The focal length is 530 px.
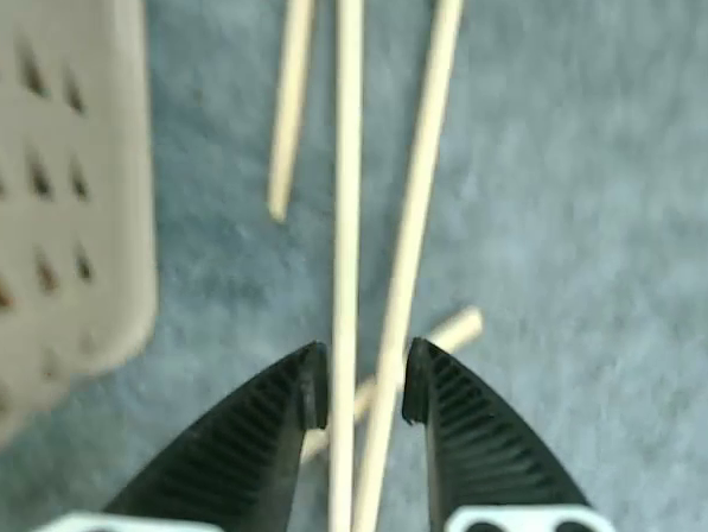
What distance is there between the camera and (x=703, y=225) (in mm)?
146

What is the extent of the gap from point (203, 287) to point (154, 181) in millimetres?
30

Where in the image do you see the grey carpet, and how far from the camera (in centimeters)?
(592, 153), 14.2 centimeters

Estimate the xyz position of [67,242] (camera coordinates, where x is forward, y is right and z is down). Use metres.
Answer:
(0.110, -0.058, -0.005)

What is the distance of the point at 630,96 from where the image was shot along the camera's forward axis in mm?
141

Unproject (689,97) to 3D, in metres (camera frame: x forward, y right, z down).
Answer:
(0.141, 0.090, -0.045)

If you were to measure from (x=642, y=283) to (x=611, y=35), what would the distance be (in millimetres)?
67

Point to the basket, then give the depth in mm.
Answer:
[48, 188], 103 mm

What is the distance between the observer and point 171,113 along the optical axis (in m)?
0.136

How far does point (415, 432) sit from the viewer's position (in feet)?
0.486

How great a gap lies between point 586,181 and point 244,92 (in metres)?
0.093

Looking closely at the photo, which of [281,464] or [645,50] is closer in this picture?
[281,464]

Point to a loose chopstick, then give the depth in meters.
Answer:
[455, 329], 0.141 meters

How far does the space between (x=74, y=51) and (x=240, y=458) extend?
0.090 meters

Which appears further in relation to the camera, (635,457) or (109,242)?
(635,457)

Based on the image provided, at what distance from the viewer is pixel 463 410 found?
0.102 metres

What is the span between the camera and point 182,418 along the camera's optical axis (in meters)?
0.145

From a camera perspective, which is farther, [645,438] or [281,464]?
[645,438]

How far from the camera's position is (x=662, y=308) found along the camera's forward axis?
0.148 m

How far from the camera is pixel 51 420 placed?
0.468ft
